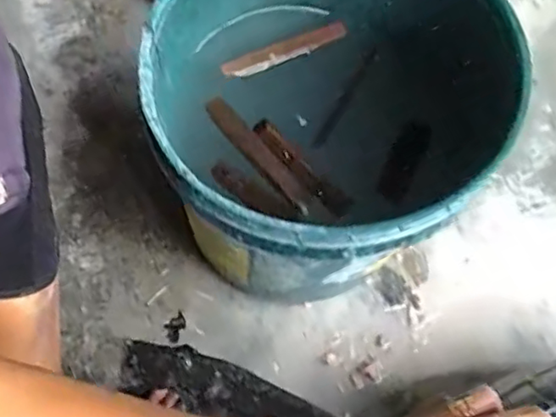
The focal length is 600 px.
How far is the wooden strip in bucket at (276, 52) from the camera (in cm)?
61.5
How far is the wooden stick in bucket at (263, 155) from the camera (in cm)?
59.3
